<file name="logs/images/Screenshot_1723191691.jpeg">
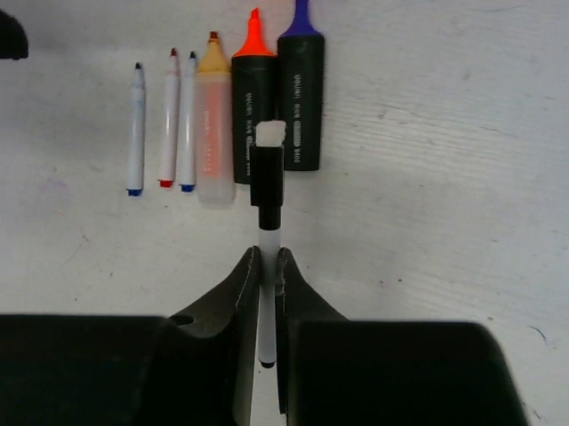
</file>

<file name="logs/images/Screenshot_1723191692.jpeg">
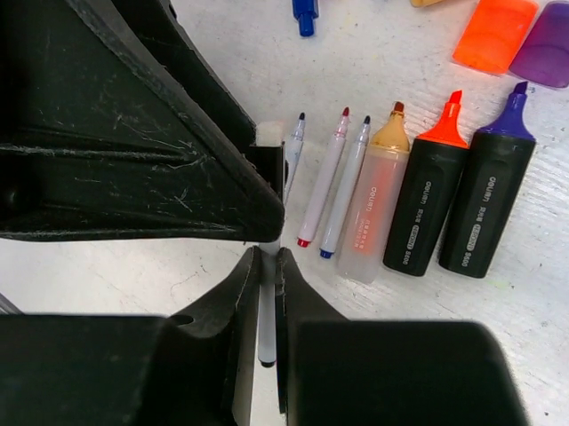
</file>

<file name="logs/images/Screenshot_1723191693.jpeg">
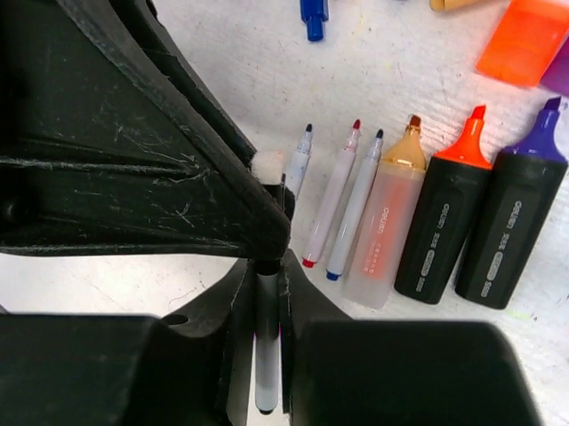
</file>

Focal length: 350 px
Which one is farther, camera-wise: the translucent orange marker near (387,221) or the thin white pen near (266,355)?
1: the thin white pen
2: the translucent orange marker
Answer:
2
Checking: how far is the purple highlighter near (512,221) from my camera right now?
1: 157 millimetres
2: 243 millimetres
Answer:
1
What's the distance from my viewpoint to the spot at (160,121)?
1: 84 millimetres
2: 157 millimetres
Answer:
1
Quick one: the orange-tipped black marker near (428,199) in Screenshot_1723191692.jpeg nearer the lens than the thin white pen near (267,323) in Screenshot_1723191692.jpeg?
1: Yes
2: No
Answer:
2
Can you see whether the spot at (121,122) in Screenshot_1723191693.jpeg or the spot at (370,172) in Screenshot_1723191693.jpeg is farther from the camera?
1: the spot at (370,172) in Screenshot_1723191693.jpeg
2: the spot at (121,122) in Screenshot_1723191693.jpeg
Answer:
1
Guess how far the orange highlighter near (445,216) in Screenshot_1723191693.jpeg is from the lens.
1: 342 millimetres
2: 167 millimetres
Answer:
2
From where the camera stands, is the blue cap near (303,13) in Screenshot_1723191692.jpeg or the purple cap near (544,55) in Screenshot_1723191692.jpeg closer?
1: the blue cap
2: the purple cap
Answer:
2
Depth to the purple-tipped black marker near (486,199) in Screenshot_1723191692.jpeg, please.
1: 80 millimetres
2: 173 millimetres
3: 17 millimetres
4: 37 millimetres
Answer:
2
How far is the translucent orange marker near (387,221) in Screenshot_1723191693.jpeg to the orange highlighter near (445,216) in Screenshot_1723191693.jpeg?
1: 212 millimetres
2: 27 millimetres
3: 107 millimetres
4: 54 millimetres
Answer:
2
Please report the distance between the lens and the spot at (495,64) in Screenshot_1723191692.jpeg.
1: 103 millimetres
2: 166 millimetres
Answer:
2
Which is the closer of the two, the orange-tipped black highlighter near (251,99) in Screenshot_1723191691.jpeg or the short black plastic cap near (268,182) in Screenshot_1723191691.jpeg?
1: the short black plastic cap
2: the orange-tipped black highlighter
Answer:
1
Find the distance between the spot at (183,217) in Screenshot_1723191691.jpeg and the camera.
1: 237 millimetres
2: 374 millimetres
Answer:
1
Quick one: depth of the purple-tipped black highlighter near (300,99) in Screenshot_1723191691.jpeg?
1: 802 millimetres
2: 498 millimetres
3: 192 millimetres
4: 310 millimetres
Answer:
3
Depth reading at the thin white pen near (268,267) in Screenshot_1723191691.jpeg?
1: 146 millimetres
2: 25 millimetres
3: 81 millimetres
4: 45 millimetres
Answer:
1
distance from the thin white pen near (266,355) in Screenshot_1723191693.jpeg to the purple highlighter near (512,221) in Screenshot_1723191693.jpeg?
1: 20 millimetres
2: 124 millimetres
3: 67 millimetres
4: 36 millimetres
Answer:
2
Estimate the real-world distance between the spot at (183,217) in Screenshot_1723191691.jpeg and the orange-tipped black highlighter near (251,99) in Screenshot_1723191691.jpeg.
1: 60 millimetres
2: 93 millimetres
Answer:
2
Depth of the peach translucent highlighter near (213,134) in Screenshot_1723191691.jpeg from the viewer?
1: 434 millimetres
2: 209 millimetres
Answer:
2
